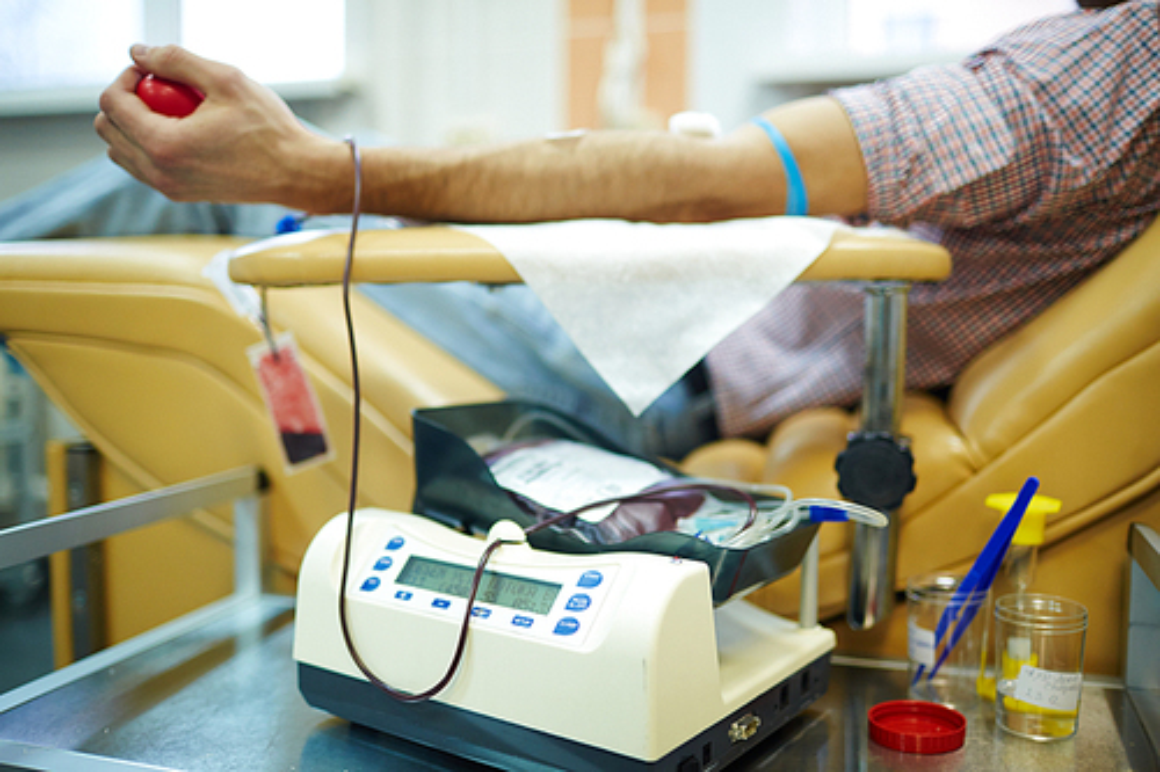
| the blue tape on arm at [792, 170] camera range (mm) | 830 |
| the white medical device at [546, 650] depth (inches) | 24.9 |
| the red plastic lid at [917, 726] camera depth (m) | 0.744 |
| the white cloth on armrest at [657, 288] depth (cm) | 75.1 |
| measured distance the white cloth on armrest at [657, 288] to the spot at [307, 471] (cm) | 36.8 |
